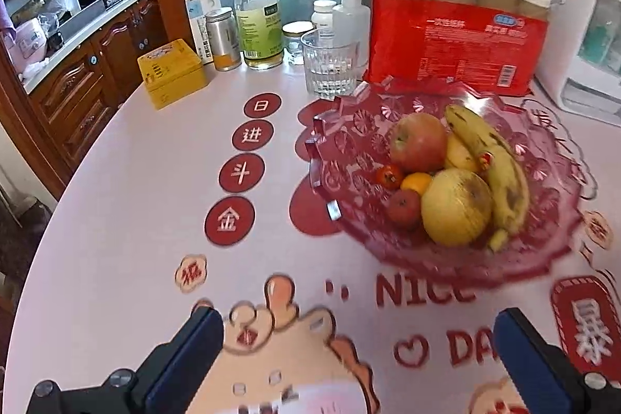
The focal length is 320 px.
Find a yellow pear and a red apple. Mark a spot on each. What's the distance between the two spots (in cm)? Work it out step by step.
Yellow pear: at (456, 203), depth ~ 25.4 cm
Red apple: at (419, 137), depth ~ 30.8 cm
Offset in the image plane ~ 7.1 cm
Depth offset = 30.8 - 25.4 = 5.4 cm
Total distance = sqrt(offset in the image plane**2 + depth offset**2) = sqrt(7.1**2 + 5.4**2) = 8.9 cm
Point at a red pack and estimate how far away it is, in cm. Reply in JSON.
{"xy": [451, 14], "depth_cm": 34.8}
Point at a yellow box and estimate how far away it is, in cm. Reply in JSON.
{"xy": [172, 68], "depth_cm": 42.9}
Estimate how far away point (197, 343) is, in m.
0.088
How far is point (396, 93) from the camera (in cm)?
36.0
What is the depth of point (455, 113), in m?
0.298
